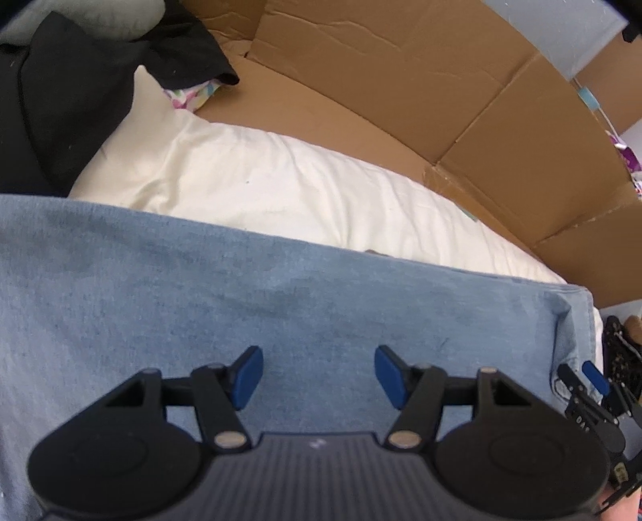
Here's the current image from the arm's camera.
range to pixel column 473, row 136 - 30.1 cm.
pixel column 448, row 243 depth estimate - 28.9 cm.
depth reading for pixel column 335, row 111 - 32.2 cm.
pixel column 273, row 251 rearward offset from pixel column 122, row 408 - 13.1 cm.
